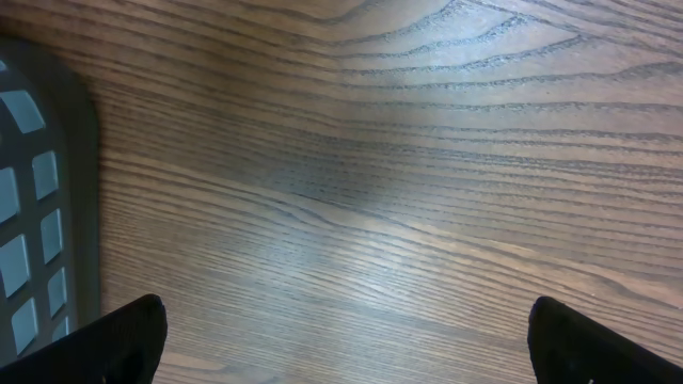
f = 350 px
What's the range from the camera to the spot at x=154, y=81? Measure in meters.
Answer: roughly 0.193 meters
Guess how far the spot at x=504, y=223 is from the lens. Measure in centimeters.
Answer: roughly 21.3 centimeters
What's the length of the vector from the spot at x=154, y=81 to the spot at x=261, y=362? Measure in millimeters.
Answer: roughly 221 millimeters
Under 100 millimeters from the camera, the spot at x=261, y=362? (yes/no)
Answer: no
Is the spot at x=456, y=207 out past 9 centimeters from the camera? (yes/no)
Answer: yes
